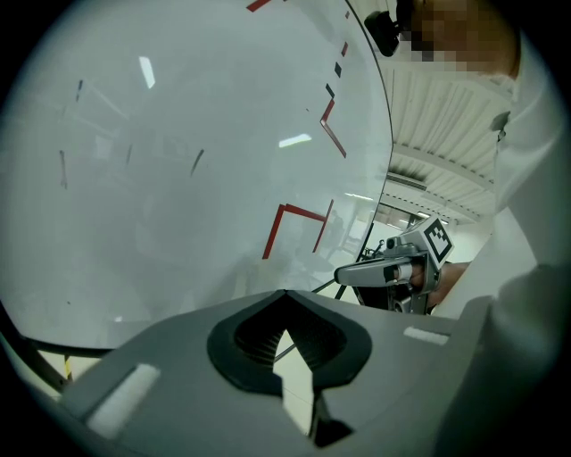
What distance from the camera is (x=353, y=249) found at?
608 millimetres

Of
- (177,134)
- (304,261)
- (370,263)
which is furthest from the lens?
(304,261)

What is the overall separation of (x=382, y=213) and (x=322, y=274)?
4.559 meters

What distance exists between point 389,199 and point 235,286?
4.635 meters

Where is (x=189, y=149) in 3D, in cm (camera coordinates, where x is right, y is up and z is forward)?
(-7.5, 6.1, 8.4)

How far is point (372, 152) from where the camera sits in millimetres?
383

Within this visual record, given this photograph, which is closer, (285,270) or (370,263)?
(370,263)

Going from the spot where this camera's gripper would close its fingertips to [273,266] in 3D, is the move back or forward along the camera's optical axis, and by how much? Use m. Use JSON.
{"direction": "forward", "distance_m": 0.099}

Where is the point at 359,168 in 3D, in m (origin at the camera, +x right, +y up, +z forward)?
(0.204, 0.165, 0.332)

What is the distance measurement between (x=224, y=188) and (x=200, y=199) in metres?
0.024

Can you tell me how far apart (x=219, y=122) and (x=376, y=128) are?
516mm

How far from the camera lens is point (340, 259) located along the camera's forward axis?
49.0 centimetres

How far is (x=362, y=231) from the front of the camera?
2.068ft

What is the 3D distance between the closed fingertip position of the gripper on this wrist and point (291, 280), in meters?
0.167

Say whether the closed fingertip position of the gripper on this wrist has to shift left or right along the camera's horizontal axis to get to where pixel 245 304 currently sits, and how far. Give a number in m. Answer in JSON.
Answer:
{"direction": "left", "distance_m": 0.034}

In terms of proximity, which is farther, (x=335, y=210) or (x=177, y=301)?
(x=335, y=210)

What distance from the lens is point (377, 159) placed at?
457 mm

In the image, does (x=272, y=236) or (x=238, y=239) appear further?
(x=272, y=236)

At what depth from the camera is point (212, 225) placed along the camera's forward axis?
0.120 metres

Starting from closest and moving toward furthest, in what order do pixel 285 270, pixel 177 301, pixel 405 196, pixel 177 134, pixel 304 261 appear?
pixel 177 134, pixel 177 301, pixel 285 270, pixel 304 261, pixel 405 196

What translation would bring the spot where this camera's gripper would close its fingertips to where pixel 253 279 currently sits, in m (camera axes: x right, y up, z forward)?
(-0.055, -0.024, 0.077)

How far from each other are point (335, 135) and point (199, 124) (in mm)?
219

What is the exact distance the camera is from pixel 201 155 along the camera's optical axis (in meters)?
0.092

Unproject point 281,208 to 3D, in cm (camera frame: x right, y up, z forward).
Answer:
(-0.6, 2.5, 17.9)

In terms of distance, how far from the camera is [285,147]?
0.148 meters

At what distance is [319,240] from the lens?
29.7 centimetres

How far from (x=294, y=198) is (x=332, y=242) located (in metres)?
0.220
